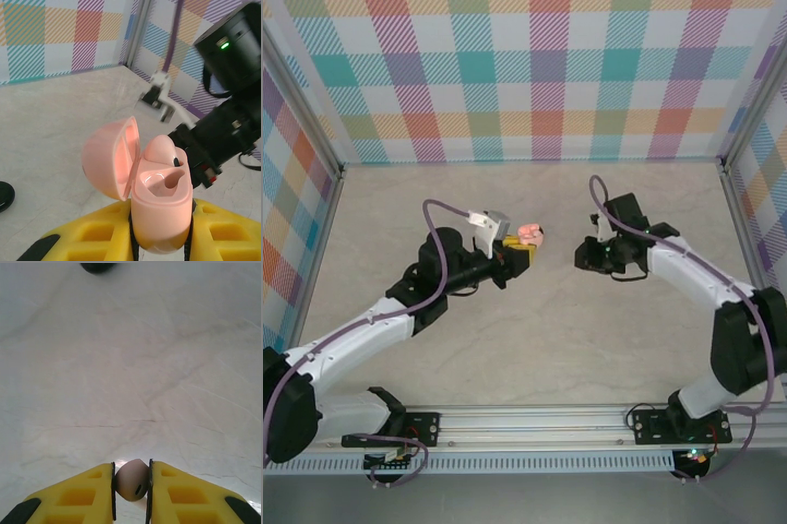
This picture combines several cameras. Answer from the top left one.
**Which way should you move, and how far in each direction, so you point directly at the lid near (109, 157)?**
left: 1.7 centimeters, up: 3.5 centimeters

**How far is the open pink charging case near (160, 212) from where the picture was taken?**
6.5 centimeters

